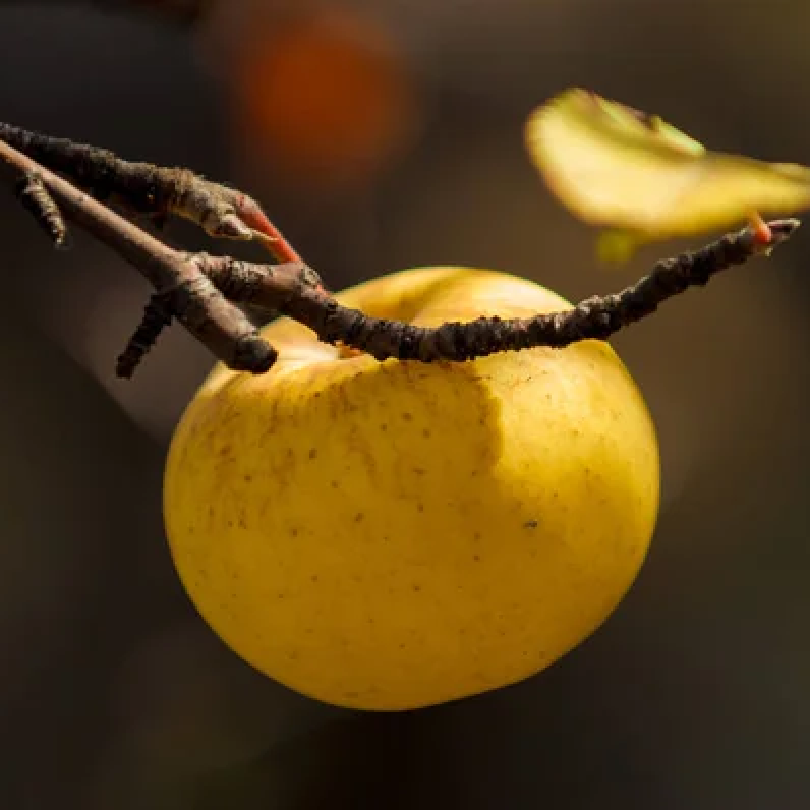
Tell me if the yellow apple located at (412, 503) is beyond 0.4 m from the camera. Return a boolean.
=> False
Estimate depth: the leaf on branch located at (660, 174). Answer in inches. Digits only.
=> 8.2
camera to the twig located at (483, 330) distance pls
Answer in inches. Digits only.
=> 7.7
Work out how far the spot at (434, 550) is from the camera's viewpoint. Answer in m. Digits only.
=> 0.206
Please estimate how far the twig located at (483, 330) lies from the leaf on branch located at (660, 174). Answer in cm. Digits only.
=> 3.7
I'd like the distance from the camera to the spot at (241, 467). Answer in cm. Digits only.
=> 21.4
